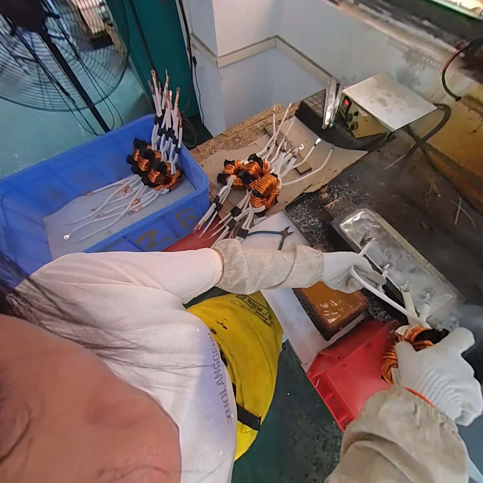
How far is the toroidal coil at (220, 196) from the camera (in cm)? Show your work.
Endpoints: (237, 161), (200, 236)
True size ≈ 31.3 cm
Apparent size = √((237 − 200)² + (236 − 161)²) = 84 px
Focal length ≈ 200 px
Distance = focal length × true size / apparent size = 200 × 31.3 / 84 = 74.5 cm
